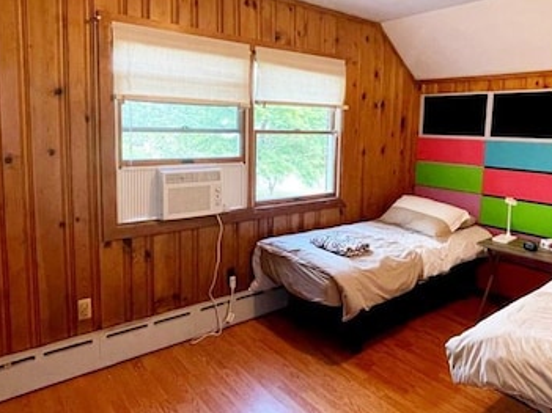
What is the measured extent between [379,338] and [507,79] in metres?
2.39

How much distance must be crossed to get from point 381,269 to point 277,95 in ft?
4.84

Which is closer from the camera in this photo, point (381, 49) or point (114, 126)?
point (114, 126)

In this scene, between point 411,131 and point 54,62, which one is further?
point 411,131

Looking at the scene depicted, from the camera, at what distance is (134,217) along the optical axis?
266cm

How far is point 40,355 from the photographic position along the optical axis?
2.47 metres

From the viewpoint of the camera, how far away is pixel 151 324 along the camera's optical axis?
283 cm

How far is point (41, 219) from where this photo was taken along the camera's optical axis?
237 cm

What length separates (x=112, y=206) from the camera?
2.56m

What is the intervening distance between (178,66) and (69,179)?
36.7 inches

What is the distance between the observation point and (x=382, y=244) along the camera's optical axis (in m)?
3.14

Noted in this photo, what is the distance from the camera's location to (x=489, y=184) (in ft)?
12.0

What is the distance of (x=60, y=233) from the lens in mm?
2442

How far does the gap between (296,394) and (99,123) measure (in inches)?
74.5

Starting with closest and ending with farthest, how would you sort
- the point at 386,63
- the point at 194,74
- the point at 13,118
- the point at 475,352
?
the point at 475,352 < the point at 13,118 < the point at 194,74 < the point at 386,63

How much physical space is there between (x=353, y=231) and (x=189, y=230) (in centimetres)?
131

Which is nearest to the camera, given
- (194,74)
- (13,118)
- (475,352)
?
(475,352)

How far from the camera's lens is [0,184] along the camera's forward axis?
225 centimetres

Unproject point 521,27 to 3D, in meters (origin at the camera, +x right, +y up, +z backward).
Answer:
(1.83, 1.34, -2.93)

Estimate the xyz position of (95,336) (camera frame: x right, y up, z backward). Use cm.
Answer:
(-106, -76, -263)

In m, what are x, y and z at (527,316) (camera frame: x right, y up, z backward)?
(1.15, -0.50, -1.90)

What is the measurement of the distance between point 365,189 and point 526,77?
163 centimetres

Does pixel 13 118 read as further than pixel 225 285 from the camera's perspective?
No
